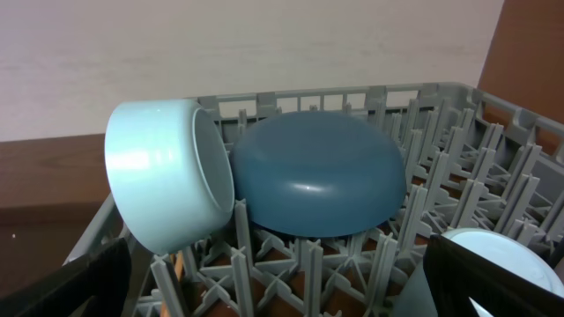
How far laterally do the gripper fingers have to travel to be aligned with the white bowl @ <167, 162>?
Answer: left: 6.5cm
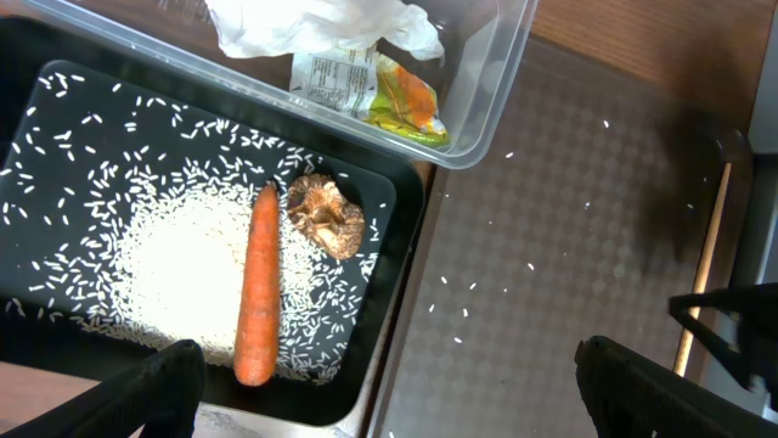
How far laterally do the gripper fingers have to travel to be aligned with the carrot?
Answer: left: 8.7cm
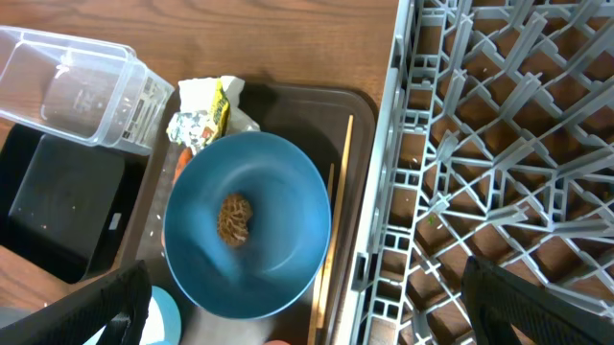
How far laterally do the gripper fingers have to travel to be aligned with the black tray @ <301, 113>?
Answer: left: 0.5cm
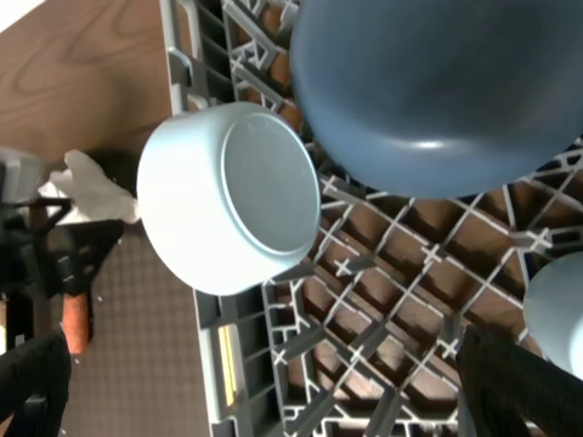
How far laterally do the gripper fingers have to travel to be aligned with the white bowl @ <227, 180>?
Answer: left: 2.0cm
